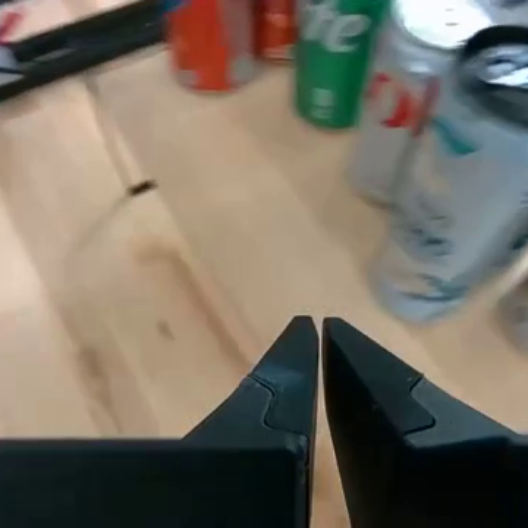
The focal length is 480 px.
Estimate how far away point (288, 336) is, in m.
0.09
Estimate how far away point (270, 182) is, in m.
0.33
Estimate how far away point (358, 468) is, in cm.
7.7
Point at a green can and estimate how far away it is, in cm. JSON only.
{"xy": [339, 22], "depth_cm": 27.5}
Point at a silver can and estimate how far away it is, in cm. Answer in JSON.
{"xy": [427, 28], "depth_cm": 22.6}
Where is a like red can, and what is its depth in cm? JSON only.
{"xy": [209, 24], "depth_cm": 31.4}
